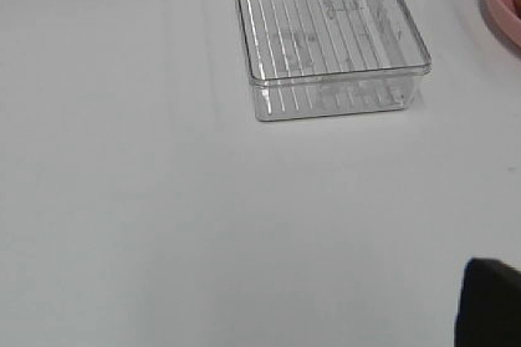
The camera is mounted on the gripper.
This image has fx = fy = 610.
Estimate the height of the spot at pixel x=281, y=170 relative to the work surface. 0.0 centimeters
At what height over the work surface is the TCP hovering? 24.5 centimeters
